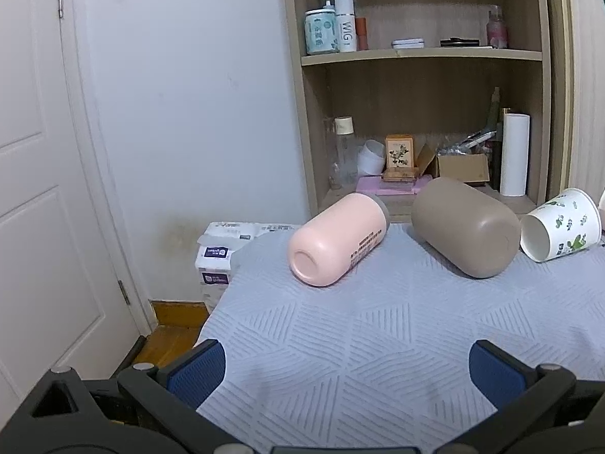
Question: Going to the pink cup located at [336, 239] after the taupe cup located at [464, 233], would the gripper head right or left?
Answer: left

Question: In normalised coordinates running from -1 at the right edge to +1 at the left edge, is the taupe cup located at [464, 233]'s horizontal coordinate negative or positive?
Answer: negative

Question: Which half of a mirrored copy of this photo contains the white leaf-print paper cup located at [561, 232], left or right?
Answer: left

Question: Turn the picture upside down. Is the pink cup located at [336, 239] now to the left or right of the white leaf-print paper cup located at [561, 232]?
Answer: right

